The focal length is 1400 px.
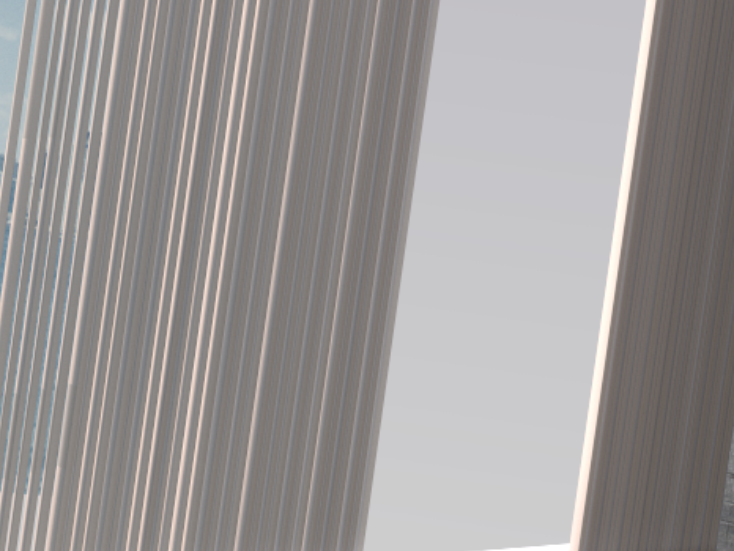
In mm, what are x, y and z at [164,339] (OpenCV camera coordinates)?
(-410, 130, 2845)

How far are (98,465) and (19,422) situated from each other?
0.70 ft

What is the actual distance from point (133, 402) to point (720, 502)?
249 centimetres

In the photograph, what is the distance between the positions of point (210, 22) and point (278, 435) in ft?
2.98

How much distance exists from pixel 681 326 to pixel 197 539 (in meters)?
1.91

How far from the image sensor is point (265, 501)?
311 centimetres

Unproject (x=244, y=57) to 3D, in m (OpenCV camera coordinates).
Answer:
(-0.25, -0.45, 2.93)

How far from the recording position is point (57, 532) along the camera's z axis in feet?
8.87

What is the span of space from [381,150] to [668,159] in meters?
1.25

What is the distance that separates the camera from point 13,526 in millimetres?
2635

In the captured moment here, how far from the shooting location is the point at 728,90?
4391mm

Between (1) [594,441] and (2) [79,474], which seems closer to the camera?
(2) [79,474]

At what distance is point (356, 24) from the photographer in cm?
315

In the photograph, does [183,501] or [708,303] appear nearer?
[183,501]

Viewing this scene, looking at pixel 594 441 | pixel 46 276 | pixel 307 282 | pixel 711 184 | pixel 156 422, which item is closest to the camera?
pixel 46 276

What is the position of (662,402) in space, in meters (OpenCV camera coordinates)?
(0.91, 0.39, 4.27)

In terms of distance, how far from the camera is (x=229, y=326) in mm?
2990

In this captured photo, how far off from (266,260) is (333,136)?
13.4 inches

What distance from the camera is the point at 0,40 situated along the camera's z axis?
102 feet

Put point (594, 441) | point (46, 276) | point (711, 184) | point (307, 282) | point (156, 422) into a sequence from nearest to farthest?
1. point (46, 276)
2. point (156, 422)
3. point (307, 282)
4. point (594, 441)
5. point (711, 184)

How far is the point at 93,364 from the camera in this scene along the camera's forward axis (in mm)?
2726

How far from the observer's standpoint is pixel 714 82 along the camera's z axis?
4.31 metres
